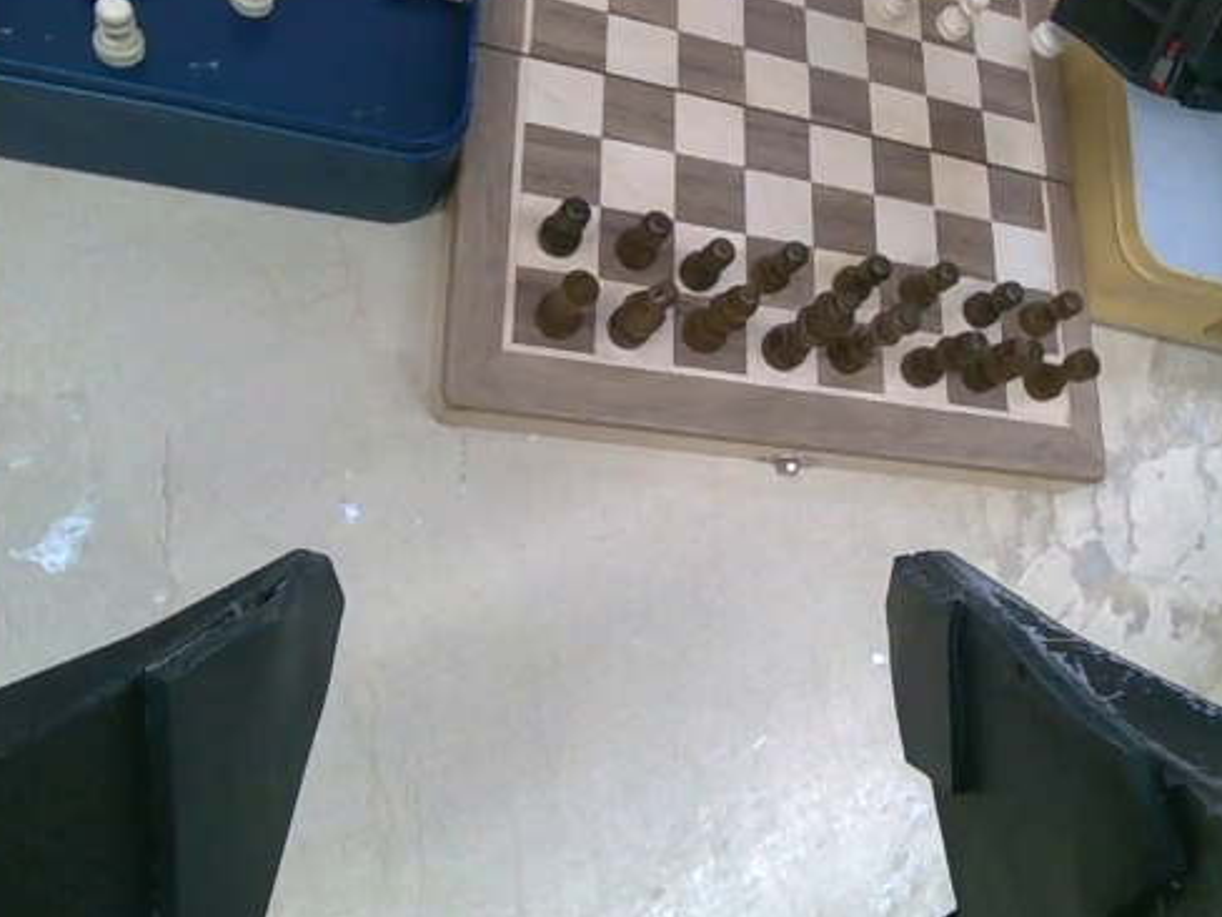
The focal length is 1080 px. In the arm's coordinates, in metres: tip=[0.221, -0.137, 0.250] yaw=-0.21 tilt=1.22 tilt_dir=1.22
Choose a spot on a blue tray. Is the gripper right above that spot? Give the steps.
Blue tray: at (301, 68)
Where the gripper would land: (393, 705)
Offset right in the picture ≈ -0.059 m
Offset up in the picture ≈ 0.229 m
Picture right, in the arm's axes = (cos(yaw), sin(yaw)) = (cos(-0.21), sin(-0.21)) = (0.978, -0.208)
Picture up, in the arm's axes = (-sin(yaw), cos(yaw)) = (0.208, 0.978)
Move = offset right · picture right + offset up · picture up = -0.059 · (0.978, -0.208) + 0.229 · (0.208, 0.978) = (-0.010, 0.236) m
Target = tip + move = (0.221, -0.137) + (-0.010, 0.236) = (0.211, 0.099) m
Length of the move = √((-0.010)² + 0.236²) = 0.236 m
Lined up (within 0.02 m)? 0.236 ≥ 0.02, so no
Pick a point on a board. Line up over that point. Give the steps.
Board: at (714, 96)
Where the gripper would land: (393, 705)
Offset right in the picture ≈ 0.101 m
Offset up in the picture ≈ 0.244 m
Picture right, in the arm's axes = (cos(yaw), sin(yaw)) = (cos(-0.21), sin(-0.21)) = (0.978, -0.208)
Picture up, in the arm's axes = (-sin(yaw), cos(yaw)) = (0.208, 0.978)
Move = offset right · picture right + offset up · picture up = 0.101 · (0.978, -0.208) + 0.244 · (0.208, 0.978) = (0.150, 0.218) m
Target = tip + move = (0.221, -0.137) + (0.150, 0.218) = (0.371, 0.081) m
Length of the move = √(0.150² + 0.218²) = 0.265 m
Lined up already (within 0.02 m)? 0.265 ≥ 0.02, so no
